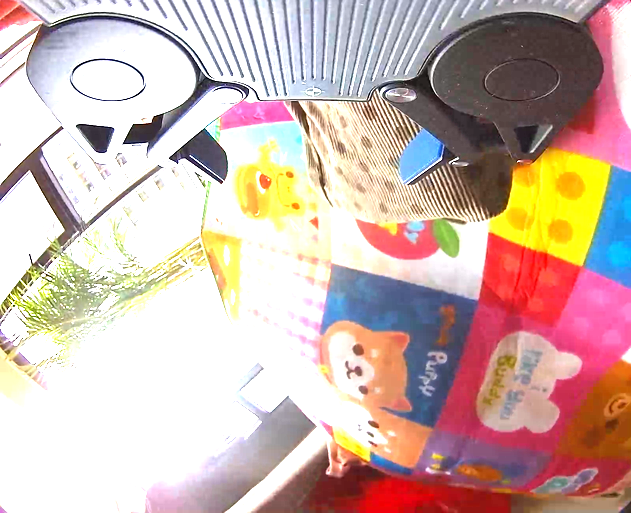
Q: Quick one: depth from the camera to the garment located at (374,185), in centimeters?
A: 20.4cm.
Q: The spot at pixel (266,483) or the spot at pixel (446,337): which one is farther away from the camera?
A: The spot at pixel (266,483).
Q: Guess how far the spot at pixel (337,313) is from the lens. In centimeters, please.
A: 39.6cm.
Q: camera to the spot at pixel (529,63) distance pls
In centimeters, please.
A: 4.3cm.
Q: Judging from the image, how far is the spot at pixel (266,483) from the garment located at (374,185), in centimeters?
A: 83.2cm.
